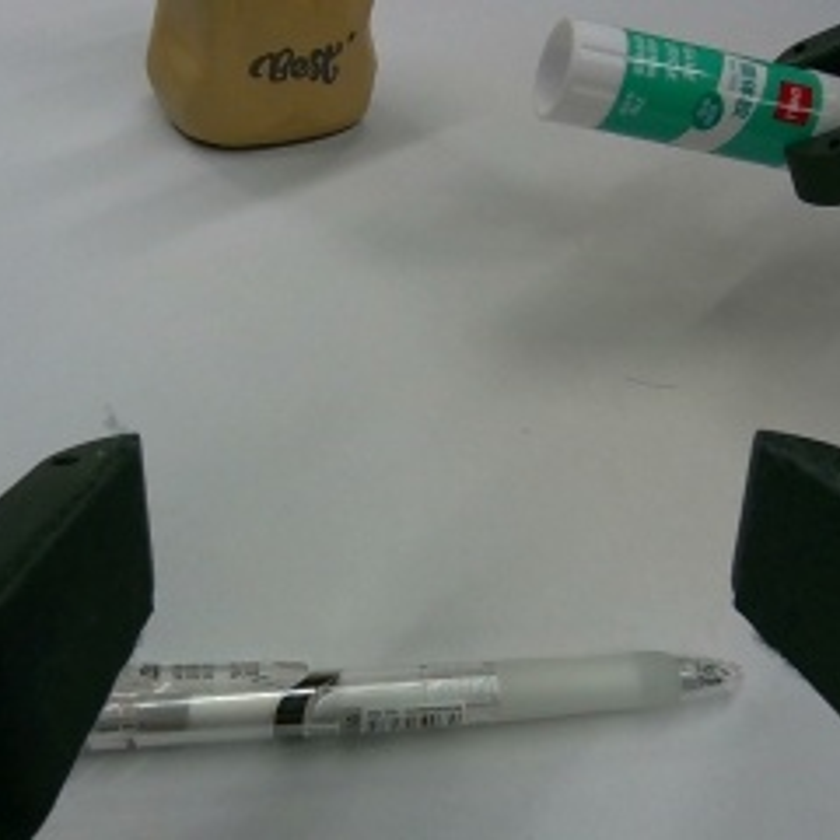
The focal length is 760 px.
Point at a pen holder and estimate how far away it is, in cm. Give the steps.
Position in the image: (257, 61)
Edges: (148, 73), (372, 73)
Apparent size = 372 - 148 = 224 px
True size: about 8.0 cm
Distance from the camera = focal length * true size / apparent size = 760 * 8.0 / 224 = 27.1 cm
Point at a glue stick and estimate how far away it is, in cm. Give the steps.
Position in the image: (628, 82)
Edges: (539, 64), (834, 126)
Apparent size = sqrt((834 - 539)^2 + (126 - 64)^2) = 301 px
True size: about 8.4 cm
Distance from the camera = focal length * true size / apparent size = 760 * 8.4 / 301 = 21.2 cm
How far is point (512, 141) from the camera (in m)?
0.308
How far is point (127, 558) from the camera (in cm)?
8.8
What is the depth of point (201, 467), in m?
0.185
